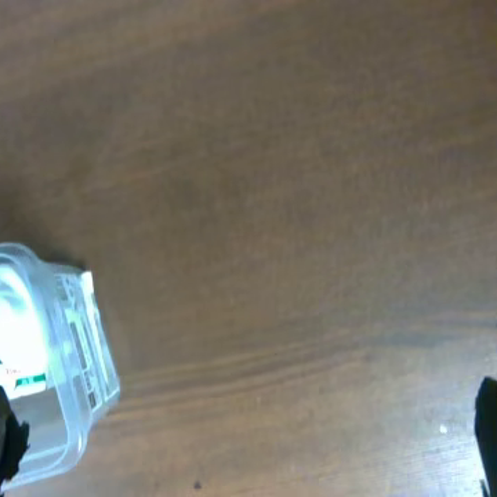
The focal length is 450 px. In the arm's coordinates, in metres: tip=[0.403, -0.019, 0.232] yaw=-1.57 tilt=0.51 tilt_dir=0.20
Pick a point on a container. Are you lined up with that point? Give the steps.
Container: at (84, 359)
Where the gripper would land: (262, 317)
Offset right in the image ≈ -0.107 m
Offset up in the image ≈ -0.022 m
Image right, in the arm's axes = (cos(yaw), sin(yaw)) = (cos(-1.57), sin(-1.57)) = (0.001, -1.000)
Image up, in the arm's axes = (-sin(yaw), cos(yaw)) = (1.000, 0.001)
Move = offset right * image right + offset up * image up = -0.107 * (0.001, -1.000) + (-0.022) * (1.000, 0.001) = (-0.022, 0.107) m
Goal = tip + move = (0.403, -0.019) + (-0.022, 0.107) = (0.381, 0.088) m
Distance to move = sqrt((-0.022)^2 + 0.107^2) = 0.109 m
Lined up (within 0.02 m)? 0.109 >= 0.02, so no
